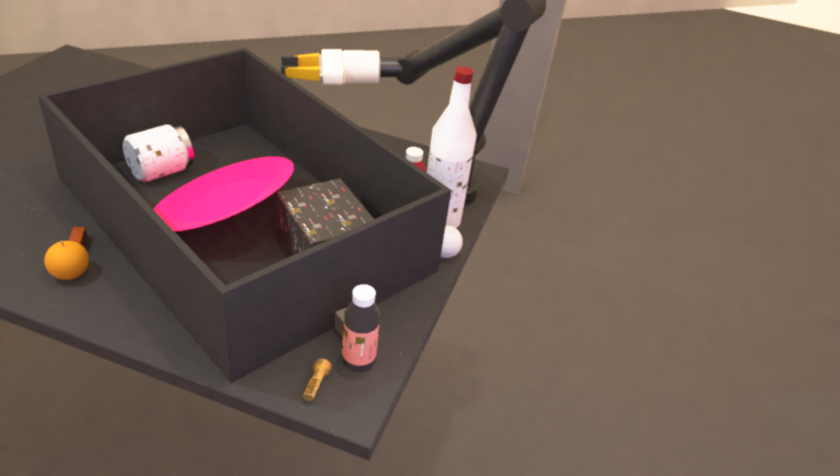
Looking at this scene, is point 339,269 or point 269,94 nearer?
point 339,269

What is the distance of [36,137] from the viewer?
1.374 metres

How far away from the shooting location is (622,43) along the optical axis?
410.4 centimetres

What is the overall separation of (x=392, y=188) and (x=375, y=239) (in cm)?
18.9

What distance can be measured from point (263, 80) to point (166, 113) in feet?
0.647

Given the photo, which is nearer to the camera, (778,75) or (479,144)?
(479,144)

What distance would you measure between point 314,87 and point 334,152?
2.068 metres

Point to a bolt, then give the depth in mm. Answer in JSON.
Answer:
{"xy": [317, 378], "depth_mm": 957}

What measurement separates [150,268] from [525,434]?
115.6 centimetres

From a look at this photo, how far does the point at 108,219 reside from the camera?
1125 millimetres

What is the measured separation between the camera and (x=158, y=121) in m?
1.345

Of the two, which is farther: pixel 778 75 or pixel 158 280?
pixel 778 75

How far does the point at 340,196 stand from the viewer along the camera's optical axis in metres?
1.180

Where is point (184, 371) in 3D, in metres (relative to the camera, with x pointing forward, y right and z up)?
(0.966, -0.328, -0.186)

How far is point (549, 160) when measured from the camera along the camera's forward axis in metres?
2.963

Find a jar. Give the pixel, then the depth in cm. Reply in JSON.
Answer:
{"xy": [157, 152], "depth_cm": 125.2}

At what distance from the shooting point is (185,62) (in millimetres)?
1322

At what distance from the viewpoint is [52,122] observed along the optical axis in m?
1.167

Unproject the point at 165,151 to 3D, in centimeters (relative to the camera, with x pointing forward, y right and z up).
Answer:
(126.1, -46.2, 15.8)
